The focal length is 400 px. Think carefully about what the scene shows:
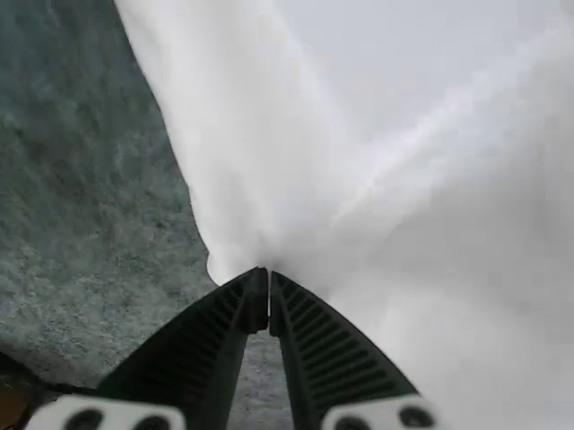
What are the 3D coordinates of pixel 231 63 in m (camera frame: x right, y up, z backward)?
(-0.016, 0.039, -0.103)

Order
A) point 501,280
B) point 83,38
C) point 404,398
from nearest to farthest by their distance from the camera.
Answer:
point 404,398 → point 83,38 → point 501,280

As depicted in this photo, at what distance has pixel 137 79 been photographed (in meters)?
0.107

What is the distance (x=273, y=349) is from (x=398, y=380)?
0.345 feet

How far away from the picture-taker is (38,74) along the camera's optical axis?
4.35 inches

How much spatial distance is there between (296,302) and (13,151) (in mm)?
102

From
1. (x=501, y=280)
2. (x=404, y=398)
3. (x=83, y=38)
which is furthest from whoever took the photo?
(x=501, y=280)

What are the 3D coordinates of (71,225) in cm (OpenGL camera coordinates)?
(-8.2, -0.4, -14.9)

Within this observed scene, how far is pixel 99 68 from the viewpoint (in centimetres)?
10.7

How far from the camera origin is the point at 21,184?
5.46 inches

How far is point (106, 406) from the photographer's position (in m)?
0.071

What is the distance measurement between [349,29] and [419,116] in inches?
1.19

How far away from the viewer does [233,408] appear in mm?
227

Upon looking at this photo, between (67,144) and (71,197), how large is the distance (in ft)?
0.073

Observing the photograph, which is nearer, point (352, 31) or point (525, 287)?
point (352, 31)

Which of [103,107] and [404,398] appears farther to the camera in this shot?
[103,107]

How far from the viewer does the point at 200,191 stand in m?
0.127

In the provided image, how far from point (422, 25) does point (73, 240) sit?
0.139 meters

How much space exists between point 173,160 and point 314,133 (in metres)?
0.044

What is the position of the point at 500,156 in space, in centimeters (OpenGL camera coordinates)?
(5.8, 1.7, -11.4)

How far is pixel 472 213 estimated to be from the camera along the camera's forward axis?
12.8 centimetres

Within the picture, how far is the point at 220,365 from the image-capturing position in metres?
0.091

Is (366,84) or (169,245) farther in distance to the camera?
(169,245)
